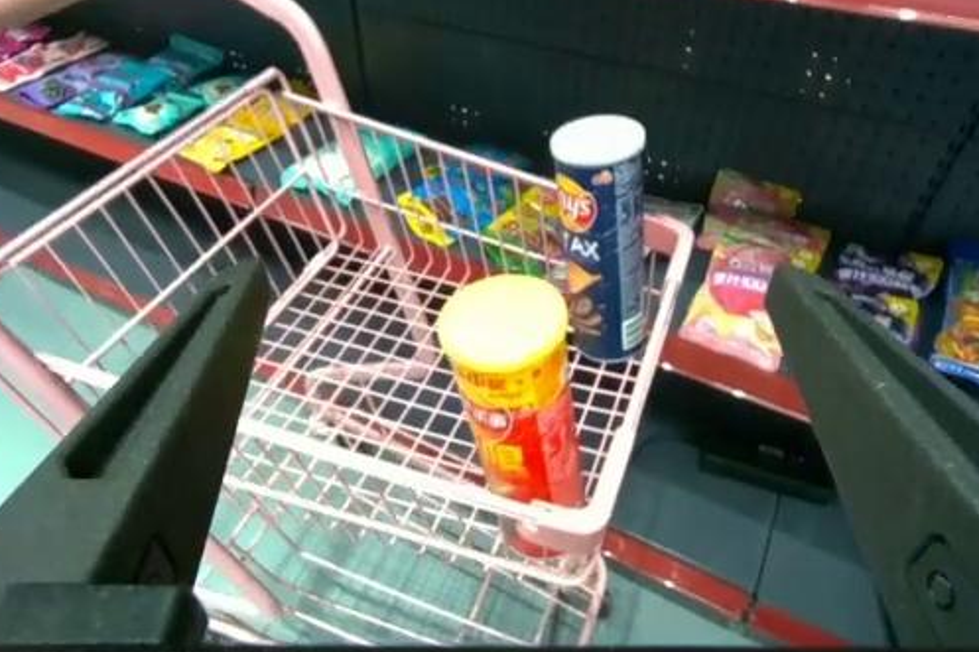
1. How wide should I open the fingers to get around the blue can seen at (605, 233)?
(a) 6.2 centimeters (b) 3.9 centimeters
a
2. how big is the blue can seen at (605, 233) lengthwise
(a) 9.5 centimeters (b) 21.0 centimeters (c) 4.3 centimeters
b
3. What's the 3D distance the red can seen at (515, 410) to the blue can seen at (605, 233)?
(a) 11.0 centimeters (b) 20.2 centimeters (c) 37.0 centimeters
b
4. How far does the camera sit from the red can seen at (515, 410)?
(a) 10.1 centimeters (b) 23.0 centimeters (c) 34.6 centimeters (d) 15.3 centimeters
c
